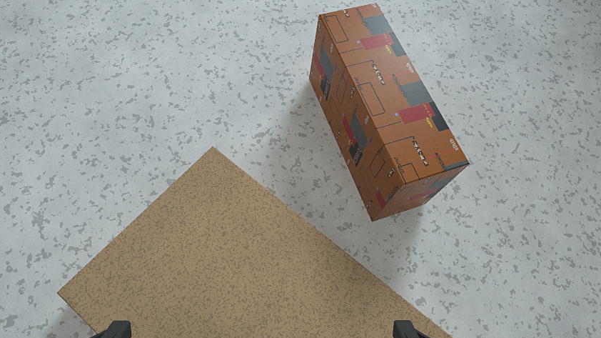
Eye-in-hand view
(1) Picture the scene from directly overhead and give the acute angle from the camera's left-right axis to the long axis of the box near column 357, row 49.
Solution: 70 deg.
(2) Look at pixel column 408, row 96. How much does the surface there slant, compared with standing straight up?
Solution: 90 deg.
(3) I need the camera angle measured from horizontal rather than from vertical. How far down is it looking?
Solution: 65 deg.
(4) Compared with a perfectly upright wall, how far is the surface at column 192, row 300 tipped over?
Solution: 90 deg.
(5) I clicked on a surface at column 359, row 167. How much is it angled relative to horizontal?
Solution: 90 deg.
